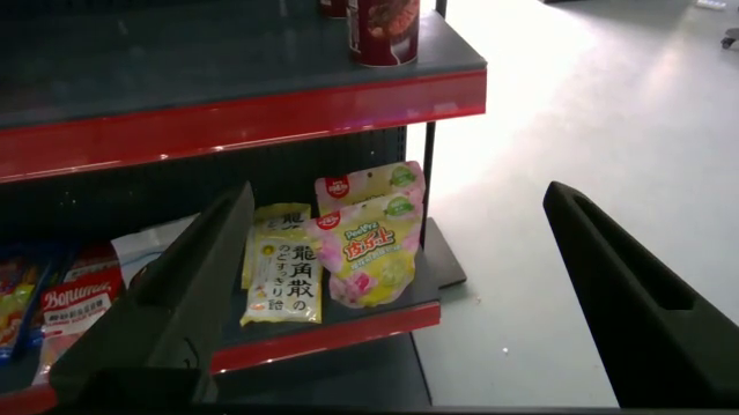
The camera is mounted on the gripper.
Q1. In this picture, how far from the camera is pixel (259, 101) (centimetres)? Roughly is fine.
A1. 32 centimetres.

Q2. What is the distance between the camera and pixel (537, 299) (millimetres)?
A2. 1282 millimetres.

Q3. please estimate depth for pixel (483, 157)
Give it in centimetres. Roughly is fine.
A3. 176 centimetres.

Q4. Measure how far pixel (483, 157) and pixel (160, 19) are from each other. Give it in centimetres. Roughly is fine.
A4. 150 centimetres.

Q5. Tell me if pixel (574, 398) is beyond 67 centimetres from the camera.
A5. Yes.

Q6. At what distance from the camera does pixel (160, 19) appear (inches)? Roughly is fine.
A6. 19 inches.

